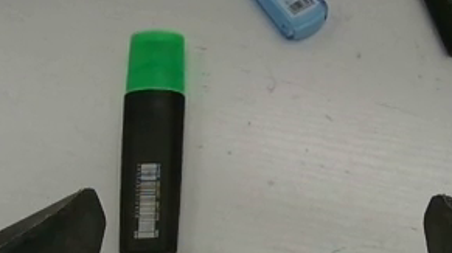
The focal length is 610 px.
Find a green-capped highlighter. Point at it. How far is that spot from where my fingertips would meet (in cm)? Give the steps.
Where the fingertips would meet: at (262, 210), depth: about 14.9 cm
Green-capped highlighter: at (154, 86), depth: about 27.3 cm
Forward = object depth - fingertip depth = 27.3 - 14.9 = 12.4 cm
Right of the fingertips: about -5.3 cm
Down from the fingertips: about -4.2 cm
Total distance = sqrt(forward^2 + right^2 + down^2) = sqrt(12.4^2 + (-5.3)^2 + (-4.2)^2) = 14.1 cm
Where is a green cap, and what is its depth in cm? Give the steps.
Pixel: (154, 51)
Opposite edges: (129, 62), (184, 62)
Span in pixels = 184 - 129 = 55 px
Real span: about 2.5 cm
Distance = focal length * real span / span in pixels = 610 * 2.5 / 55 = 27.7 cm
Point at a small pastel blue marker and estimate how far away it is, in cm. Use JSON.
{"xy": [289, 0], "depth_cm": 29.8}
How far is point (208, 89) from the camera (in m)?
0.291
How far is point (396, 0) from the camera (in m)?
0.316
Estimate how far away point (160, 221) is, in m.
0.253
